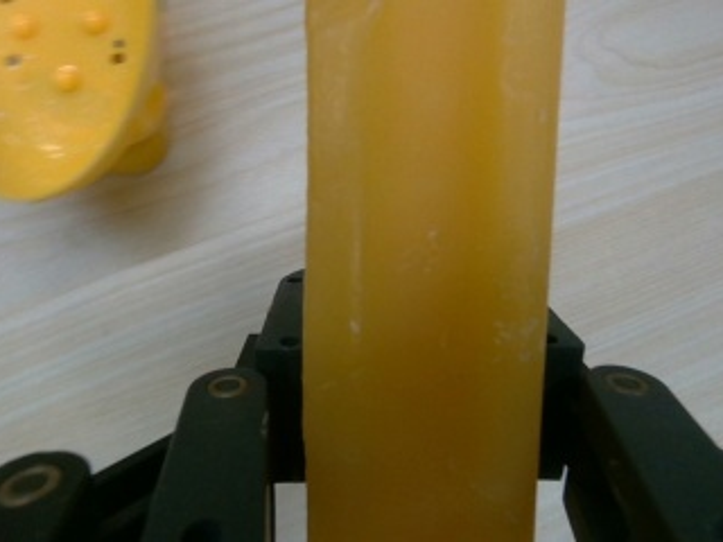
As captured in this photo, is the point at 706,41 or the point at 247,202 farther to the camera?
the point at 706,41

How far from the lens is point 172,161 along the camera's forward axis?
0.599 ft

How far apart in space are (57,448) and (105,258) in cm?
6.8

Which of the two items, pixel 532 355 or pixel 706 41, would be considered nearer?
pixel 532 355

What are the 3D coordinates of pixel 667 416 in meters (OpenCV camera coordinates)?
(0.040, 0.019, 0.064)

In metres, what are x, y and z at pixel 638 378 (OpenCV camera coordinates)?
(0.042, 0.016, 0.074)

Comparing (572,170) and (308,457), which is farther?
(572,170)

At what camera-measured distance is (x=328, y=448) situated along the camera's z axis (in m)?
0.07

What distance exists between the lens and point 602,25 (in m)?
0.21

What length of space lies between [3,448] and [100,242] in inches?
3.06

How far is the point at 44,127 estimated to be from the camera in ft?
0.45

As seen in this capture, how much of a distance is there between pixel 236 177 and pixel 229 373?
12.2 cm

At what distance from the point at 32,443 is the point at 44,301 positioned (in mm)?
50

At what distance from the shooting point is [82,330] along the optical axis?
174mm

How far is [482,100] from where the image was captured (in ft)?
0.19

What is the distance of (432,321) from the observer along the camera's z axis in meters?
0.06

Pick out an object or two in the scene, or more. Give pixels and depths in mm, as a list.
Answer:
- orange block (432, 272): 62 mm

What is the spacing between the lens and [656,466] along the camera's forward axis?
0.06m
